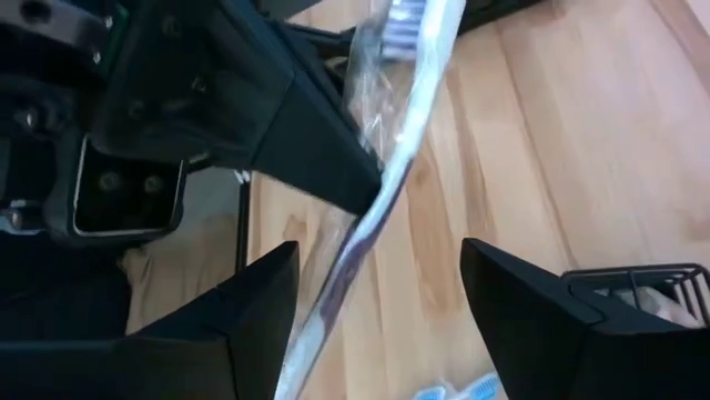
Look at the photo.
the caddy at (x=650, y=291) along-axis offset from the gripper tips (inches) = 5.1
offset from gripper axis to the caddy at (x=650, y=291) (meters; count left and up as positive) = (-0.213, -0.106)
